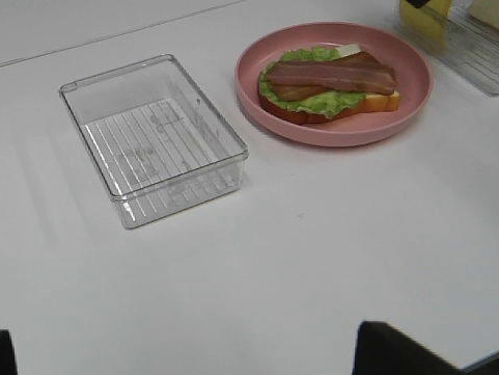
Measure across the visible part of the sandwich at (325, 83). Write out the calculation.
Physical size ≈ 14.6 cm
Endpoints: (258, 93), (394, 74)
Size in pixels = √((394 − 258)² + (93 − 74)²) = 137 px
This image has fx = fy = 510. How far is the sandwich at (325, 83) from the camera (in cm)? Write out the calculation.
Distance from the camera = focal length × physical size / size in pixels = 510 × 14.6 / 137 = 54.4 cm
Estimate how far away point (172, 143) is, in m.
0.553
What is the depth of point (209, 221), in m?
0.478
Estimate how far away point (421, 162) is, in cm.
50.9
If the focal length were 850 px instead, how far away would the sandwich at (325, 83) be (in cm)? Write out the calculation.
Distance from the camera = focal length × physical size / size in pixels = 850 × 14.6 / 137 = 90.6 cm
